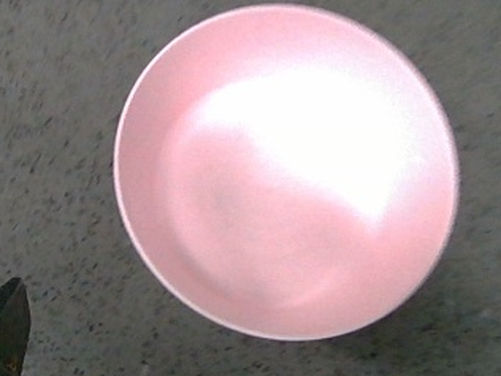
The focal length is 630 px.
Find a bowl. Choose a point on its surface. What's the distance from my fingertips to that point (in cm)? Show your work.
Where the fingertips would meet: at (275, 295), depth ≈ 10.0 cm
Bowl: at (286, 157), depth ≈ 26.4 cm
Forward = object depth - fingertip depth = 26.4 - 10.0 = 16.4 cm
Right of the fingertips ≈ 1.7 cm
Down from the fingertips ≈ -2.1 cm
Total distance = √(forward² + right² + down²) = √(16.4² + 1.7² + (-2.1)²) = 16.6 cm
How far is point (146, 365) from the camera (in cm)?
23.6
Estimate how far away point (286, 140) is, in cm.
26.6
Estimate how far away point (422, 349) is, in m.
0.246
